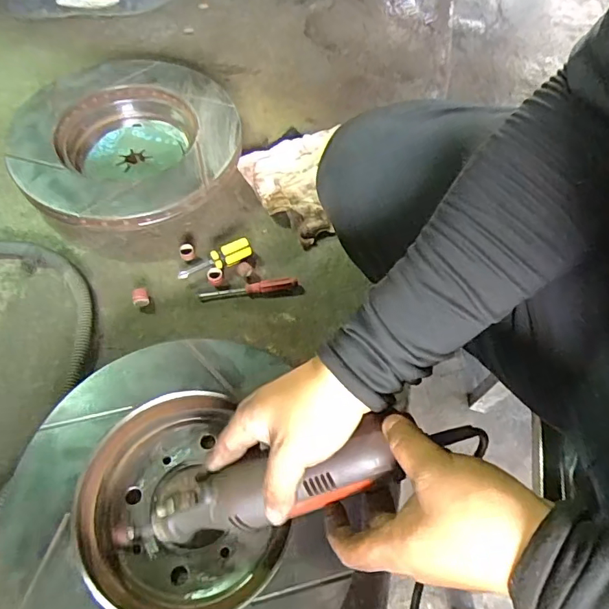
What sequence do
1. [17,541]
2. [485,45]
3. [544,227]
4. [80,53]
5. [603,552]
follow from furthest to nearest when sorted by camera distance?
1. [485,45]
2. [80,53]
3. [17,541]
4. [544,227]
5. [603,552]

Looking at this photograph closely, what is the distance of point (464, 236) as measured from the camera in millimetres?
278

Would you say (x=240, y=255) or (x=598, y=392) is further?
(x=240, y=255)

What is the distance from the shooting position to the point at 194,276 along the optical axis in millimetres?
493

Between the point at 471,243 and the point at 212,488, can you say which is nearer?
the point at 471,243

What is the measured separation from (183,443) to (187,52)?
1.936 feet

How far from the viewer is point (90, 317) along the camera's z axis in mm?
471

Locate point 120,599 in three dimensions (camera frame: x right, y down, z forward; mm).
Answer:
(-125, 199, 322)

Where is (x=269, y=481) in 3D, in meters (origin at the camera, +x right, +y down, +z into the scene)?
(-0.021, 0.105, 0.284)

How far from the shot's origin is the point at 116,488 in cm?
38.2

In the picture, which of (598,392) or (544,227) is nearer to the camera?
(544,227)

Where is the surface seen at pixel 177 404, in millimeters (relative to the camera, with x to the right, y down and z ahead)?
(-105, 83, 393)

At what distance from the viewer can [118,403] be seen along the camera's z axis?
38.6cm

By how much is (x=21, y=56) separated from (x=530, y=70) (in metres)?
1.036

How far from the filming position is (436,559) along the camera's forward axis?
0.234 m

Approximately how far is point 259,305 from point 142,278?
125mm

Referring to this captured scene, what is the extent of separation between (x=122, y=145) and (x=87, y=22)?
0.289 meters

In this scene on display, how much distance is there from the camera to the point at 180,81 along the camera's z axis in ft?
1.971

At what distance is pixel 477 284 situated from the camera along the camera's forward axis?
278 millimetres

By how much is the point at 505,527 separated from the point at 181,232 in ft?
1.396

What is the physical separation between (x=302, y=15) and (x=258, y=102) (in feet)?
0.713

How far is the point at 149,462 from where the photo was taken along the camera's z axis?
398 millimetres

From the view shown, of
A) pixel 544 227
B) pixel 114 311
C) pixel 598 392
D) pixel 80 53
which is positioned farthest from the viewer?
pixel 80 53
